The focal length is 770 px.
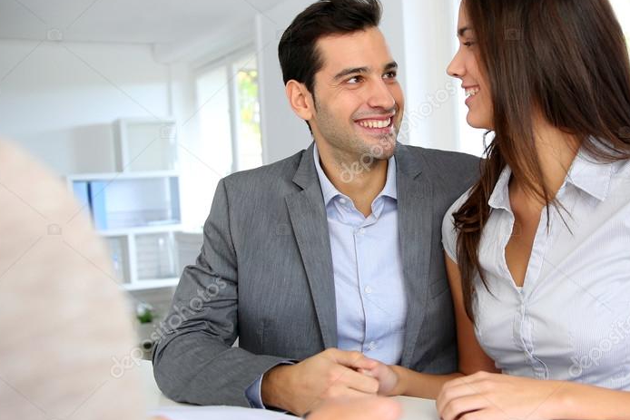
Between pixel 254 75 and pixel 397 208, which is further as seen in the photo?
pixel 254 75

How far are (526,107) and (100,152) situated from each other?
7.68m

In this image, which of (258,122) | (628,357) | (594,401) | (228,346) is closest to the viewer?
(594,401)

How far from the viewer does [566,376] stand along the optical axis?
1.71 meters

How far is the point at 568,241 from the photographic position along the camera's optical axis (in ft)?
5.64

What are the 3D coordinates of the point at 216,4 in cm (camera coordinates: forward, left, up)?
(690, 88, 184)

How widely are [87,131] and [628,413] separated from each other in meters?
8.18

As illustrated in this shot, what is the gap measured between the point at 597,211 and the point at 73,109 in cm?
794

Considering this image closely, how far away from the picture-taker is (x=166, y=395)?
6.41 ft

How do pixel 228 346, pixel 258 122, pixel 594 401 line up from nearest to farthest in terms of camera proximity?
pixel 594 401
pixel 228 346
pixel 258 122

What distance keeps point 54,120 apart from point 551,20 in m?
7.83

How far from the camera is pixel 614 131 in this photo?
172cm

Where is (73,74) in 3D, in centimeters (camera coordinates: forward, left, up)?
(882, 272, 153)

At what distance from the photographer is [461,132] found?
5164 mm

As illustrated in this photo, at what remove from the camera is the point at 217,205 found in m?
2.36

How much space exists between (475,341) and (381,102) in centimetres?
98

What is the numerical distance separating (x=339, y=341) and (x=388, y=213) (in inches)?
16.3

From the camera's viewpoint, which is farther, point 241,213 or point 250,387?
point 241,213

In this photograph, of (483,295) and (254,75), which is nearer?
(483,295)

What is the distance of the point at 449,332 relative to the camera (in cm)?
223

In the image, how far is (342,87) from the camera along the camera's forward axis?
106 inches

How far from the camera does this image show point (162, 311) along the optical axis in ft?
27.5

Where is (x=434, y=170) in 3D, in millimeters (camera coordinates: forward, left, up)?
(2391, -372, 125)
